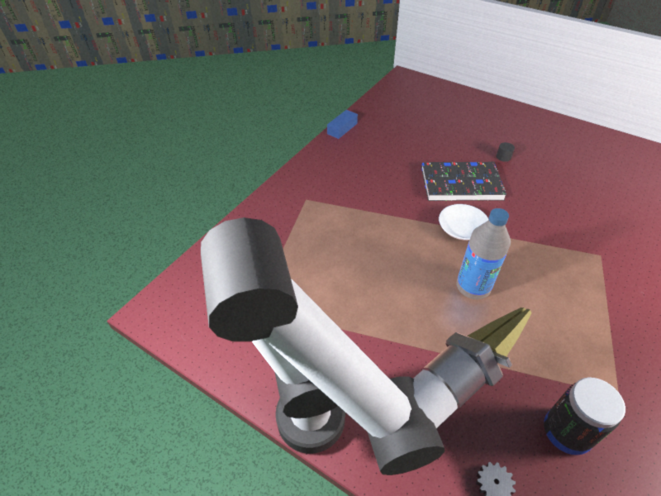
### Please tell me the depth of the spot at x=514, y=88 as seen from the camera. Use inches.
53.6 in

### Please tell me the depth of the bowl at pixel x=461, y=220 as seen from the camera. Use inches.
41.2 in

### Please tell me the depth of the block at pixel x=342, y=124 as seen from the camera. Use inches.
49.4 in

